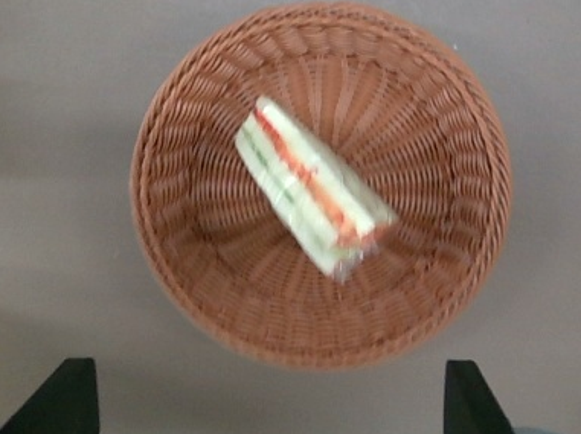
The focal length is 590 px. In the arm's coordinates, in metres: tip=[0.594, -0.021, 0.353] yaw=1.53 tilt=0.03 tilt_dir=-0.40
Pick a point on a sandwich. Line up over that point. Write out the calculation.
Sandwich: at (313, 186)
Spot straight below the gripper: (304, 182)
Error right in the picture ≈ 0.006 m
Error up in the picture ≈ -0.002 m
Picture right, in the arm's axes = (cos(yaw), sin(yaw)) = (cos(1.53), sin(1.53)) = (0.041, 0.999)
Picture up, in the arm's axes = (-sin(yaw), cos(yaw)) = (-0.999, 0.041)
Move = error right × picture right + error up × picture up = 0.006 × (0.041, 0.999) + (-0.002) × (-0.999, 0.041) = (0.002, 0.006) m
Target = tip + move = (0.594, -0.021) + (0.002, 0.006) = (0.596, -0.015) m
Distance to move = √(0.002² + 0.006²) = 0.006 m
Lined up to begin with (within 0.02 m)? 0.006 < 0.02, so yes
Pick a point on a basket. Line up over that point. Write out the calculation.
Basket: at (194, 262)
Spot straight below the gripper: (304, 182)
Error right in the picture ≈ -0.096 m
Error up in the picture ≈ -0.082 m
Picture right, in the arm's axes = (cos(yaw), sin(yaw)) = (cos(1.53), sin(1.53)) = (0.041, 0.999)
Picture up, in the arm's axes = (-sin(yaw), cos(yaw)) = (-0.999, 0.041)
Move = error right × picture right + error up × picture up = -0.096 × (0.041, 0.999) + (-0.082) × (-0.999, 0.041) = (0.078, -0.099) m
Target = tip + move = (0.594, -0.021) + (0.078, -0.099) = (0.672, -0.120) m
Distance to move = √(0.078² + (-0.099)²) = 0.126 m
Lined up to begin with (within 0.02 m)? 0.126 ≥ 0.02, so no
